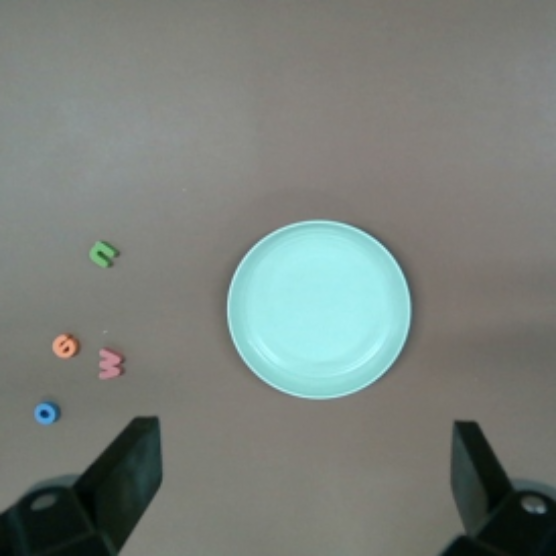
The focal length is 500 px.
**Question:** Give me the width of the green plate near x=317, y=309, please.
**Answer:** 0.200 m

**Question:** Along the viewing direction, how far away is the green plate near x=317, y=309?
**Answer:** About 0.558 m.

